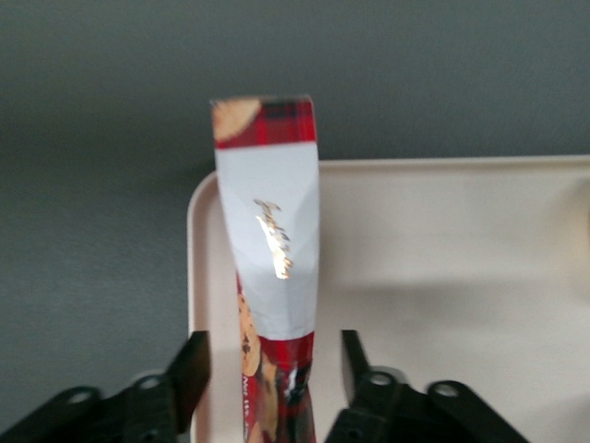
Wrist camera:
What distance separates the spot at (470, 375) from the camera?
1. 17.8 inches 2. 9.0 inches
2. 9.0 inches
The spot at (461, 134) — depth?
1. 19.4 inches 2. 13.8 inches 3. 9.8 inches
3. 9.8 inches
Determine the distance from the spot at (470, 375) to the red cookie box at (274, 241).
1. 7.2 inches 2. 3.6 inches
1. 7.2 inches
